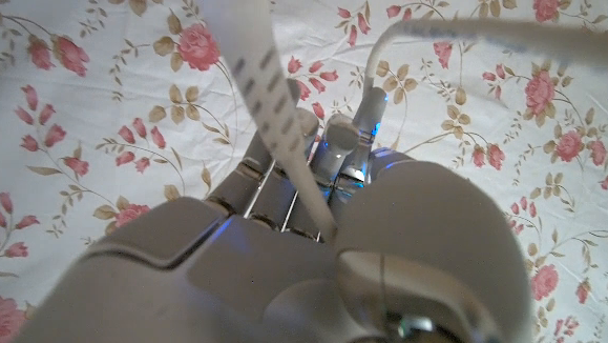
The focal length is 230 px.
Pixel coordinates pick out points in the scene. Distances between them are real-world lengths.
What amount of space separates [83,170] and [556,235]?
2.447 ft

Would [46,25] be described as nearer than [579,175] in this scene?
Yes

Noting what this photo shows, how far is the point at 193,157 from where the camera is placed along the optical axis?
0.312m

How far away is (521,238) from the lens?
0.399 metres

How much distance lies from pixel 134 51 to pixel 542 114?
60.1 centimetres

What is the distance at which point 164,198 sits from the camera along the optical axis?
1.025 feet

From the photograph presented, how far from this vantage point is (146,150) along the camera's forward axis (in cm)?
30.3

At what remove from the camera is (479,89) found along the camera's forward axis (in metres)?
0.357

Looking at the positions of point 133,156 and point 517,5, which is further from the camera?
point 517,5

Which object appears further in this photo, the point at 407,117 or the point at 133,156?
the point at 407,117

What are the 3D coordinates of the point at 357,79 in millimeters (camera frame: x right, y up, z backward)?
(75, 118, -329)

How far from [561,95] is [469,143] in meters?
0.177

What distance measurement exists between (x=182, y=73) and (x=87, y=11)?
11.2cm

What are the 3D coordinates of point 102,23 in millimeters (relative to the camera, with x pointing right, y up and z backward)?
(-233, 157, -281)

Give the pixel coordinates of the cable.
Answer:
[473, 31]

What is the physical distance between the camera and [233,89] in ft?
1.013

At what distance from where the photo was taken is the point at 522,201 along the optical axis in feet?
1.282

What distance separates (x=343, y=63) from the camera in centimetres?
32.4
